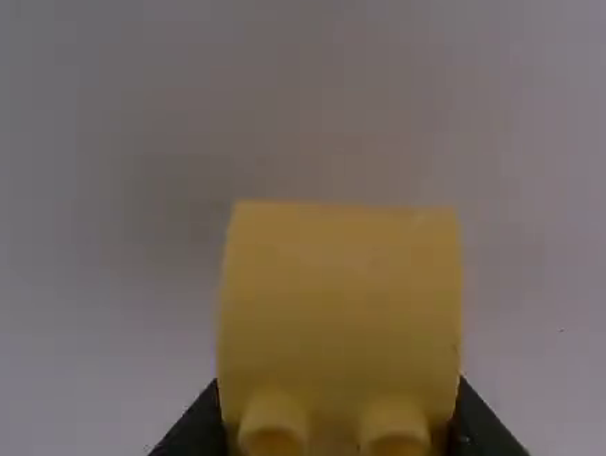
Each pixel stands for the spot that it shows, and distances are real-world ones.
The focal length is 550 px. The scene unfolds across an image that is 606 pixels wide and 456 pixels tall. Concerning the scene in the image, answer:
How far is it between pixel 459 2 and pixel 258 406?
78 millimetres

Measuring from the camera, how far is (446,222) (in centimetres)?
8.1

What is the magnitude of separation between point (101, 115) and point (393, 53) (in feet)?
0.191

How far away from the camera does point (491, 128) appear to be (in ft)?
0.360

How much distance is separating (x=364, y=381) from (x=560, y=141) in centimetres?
7.1

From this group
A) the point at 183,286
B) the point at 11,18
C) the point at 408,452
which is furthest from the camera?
the point at 183,286

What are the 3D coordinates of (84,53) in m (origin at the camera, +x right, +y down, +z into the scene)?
(-0.041, -0.033, 0.102)

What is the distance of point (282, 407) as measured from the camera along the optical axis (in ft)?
0.240

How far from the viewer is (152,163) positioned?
11.3cm

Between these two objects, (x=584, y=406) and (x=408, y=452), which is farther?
(x=584, y=406)

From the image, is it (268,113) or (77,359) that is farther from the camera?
(77,359)

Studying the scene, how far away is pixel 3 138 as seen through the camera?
11.0 centimetres

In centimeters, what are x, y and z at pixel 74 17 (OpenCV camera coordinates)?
(-4.1, -3.8, 9.9)

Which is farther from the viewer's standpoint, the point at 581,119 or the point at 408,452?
the point at 581,119

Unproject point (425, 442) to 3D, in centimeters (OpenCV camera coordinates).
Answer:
(1.6, 2.8, 7.2)

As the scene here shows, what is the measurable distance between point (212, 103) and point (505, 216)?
6.8 cm

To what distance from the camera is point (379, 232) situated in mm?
79

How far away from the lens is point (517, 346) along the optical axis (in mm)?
137

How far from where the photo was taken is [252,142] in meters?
0.111

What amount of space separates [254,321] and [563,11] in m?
0.081

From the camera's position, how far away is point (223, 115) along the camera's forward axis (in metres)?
0.108

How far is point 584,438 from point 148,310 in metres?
0.126

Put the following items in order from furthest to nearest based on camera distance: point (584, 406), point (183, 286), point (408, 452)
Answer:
point (584, 406) → point (183, 286) → point (408, 452)
